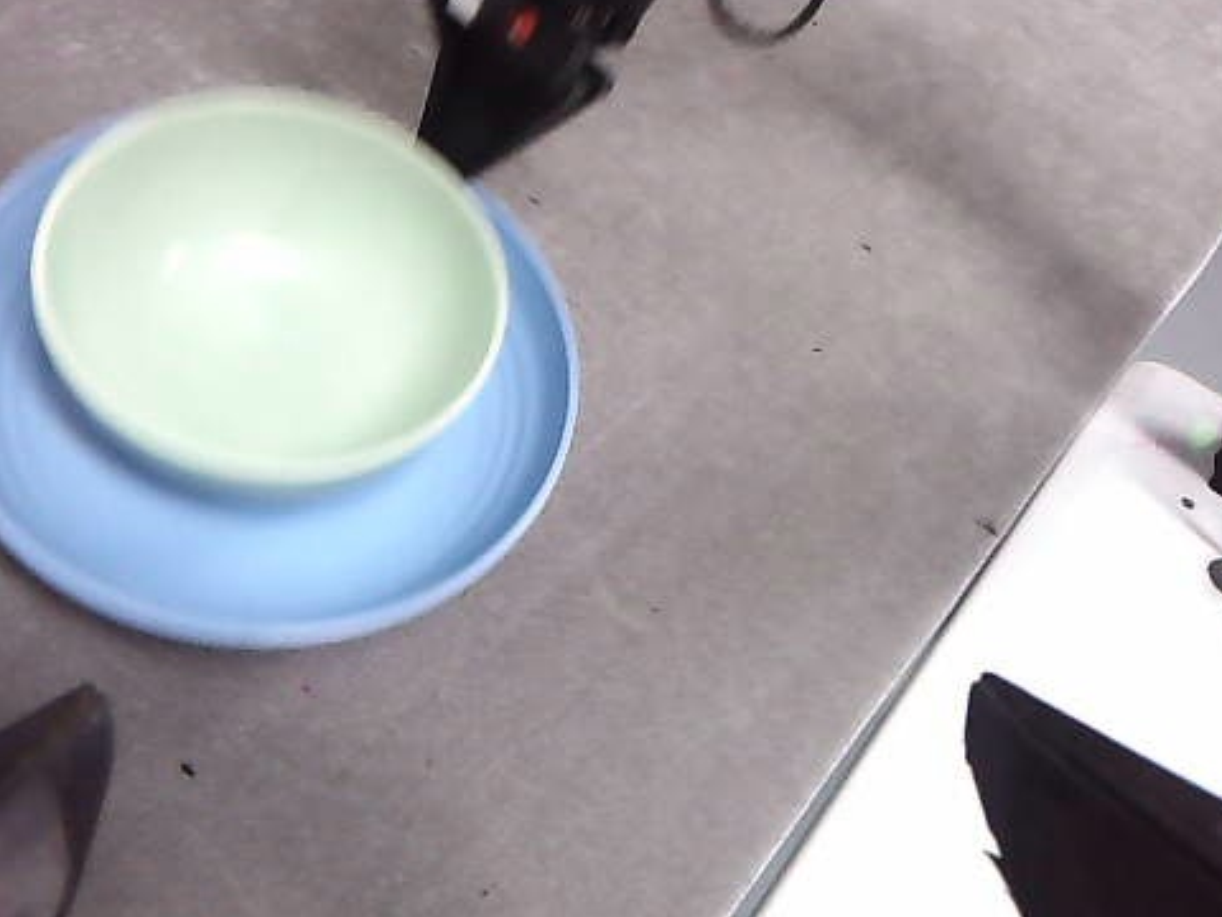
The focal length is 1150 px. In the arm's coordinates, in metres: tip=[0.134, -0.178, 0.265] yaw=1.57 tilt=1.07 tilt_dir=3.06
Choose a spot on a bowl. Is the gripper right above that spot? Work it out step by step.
Bowl: pixel (268, 284)
Spot straight below the gripper: below the image
Gap right in the image ≈ -0.077 m
Gap up in the image ≈ 0.276 m
Image right, in the arm's axes = (cos(yaw), sin(yaw)) = (cos(1.57), sin(1.57)) = (0.001, 1.000)
Image up, in the arm's axes = (-sin(yaw), cos(yaw)) = (-1.000, 0.001)
Move = gap right × image right + gap up × image up = -0.077 × (0.001, 1.000) + 0.276 × (-1.000, 0.001) = (-0.276, -0.077) m
Goal = tip + move = (0.134, -0.178) + (-0.276, -0.077) = (-0.142, -0.255) m
Length of the move = √((-0.276)² + (-0.077)²) = 0.287 m
Lined up (within 0.02 m)? 0.287 ≥ 0.02, so no
